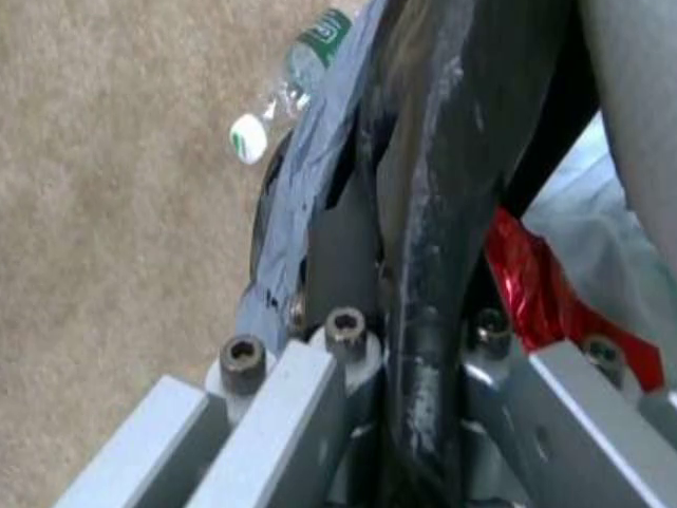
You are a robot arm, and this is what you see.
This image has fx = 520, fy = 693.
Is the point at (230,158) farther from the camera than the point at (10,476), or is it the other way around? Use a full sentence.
Of the point at (230,158) and the point at (10,476), the camera is farther from the point at (230,158).
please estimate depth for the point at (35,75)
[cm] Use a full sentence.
The z-distance from the camera to the point at (35,75) is 42.4 cm.
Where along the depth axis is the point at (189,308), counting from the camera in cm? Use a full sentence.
The distance between the lens and the point at (189,308) is 44.4 cm.
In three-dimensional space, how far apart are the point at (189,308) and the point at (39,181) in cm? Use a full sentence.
distance from the point at (189,308) to the point at (39,181) is roughly 14.3 cm
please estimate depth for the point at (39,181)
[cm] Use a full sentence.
The point at (39,181) lies at roughly 41.1 cm from the camera.
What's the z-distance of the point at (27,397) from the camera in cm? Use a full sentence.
Measured from the camera, the point at (27,397) is 38.0 cm away.
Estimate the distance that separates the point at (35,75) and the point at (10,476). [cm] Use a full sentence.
Going straight from the point at (35,75) to the point at (10,476) covers 23.8 cm.
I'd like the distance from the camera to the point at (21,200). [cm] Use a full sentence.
The camera sees the point at (21,200) at a depth of 40.2 cm.
